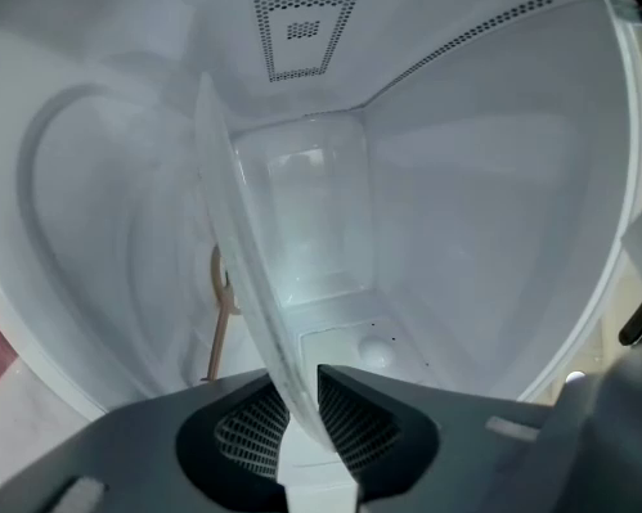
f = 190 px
Point (389, 234) lies at roughly 0.254 m from the camera.
As for point (196, 394) and point (340, 167), the farther away is point (340, 167).
Relative to point (228, 391), point (250, 139) is further back by 0.160 m.
Along the camera's viewing axis, point (349, 142) is 0.249 m out.
